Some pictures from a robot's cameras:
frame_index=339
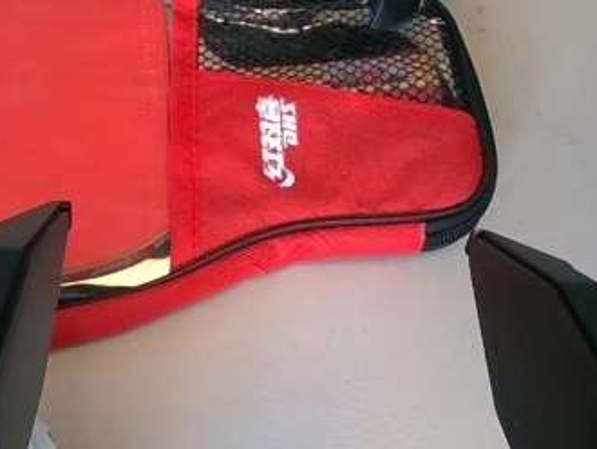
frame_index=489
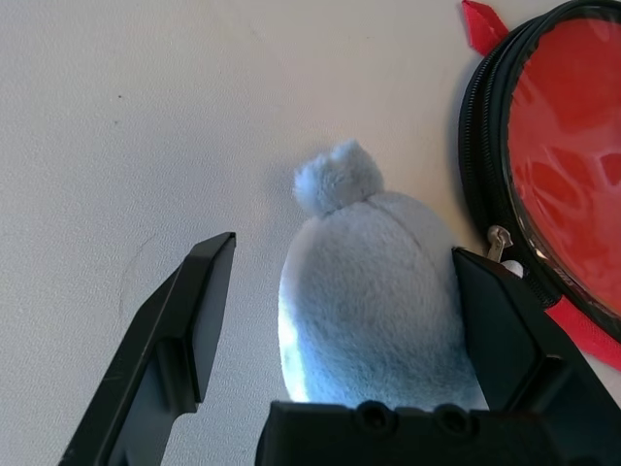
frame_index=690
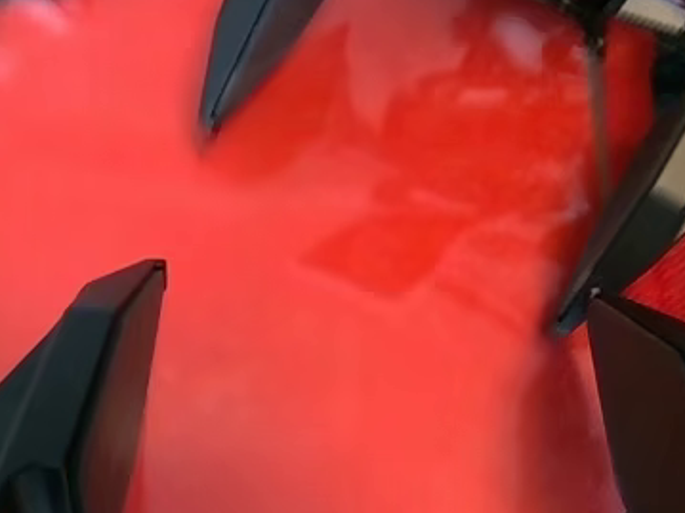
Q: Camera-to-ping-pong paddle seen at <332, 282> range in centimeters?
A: 15.6
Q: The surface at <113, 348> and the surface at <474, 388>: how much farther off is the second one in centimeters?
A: 5.2
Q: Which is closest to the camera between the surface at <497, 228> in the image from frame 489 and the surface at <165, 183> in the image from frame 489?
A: surface at <165, 183> in the image from frame 489
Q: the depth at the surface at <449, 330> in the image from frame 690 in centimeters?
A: 15.3
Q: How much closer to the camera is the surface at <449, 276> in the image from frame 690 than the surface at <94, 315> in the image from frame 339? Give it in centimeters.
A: 8.9
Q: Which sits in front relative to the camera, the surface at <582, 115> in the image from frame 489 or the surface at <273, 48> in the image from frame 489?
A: surface at <273, 48> in the image from frame 489
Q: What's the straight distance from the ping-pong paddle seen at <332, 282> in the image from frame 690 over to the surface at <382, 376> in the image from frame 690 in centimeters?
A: 2.3
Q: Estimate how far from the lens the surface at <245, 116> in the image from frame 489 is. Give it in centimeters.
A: 15.4
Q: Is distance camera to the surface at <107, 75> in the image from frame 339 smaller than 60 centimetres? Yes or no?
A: Yes.
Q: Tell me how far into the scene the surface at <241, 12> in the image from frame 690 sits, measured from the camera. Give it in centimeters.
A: 16.3
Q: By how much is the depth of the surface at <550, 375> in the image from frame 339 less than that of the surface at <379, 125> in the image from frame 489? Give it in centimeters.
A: 6.8
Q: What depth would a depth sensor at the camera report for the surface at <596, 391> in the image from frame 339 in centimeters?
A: 9.2
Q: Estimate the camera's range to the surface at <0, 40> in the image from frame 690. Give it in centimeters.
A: 17.4
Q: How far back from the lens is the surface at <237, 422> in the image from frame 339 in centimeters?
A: 24.4
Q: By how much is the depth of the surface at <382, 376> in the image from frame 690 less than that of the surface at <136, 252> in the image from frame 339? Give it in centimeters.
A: 11.5
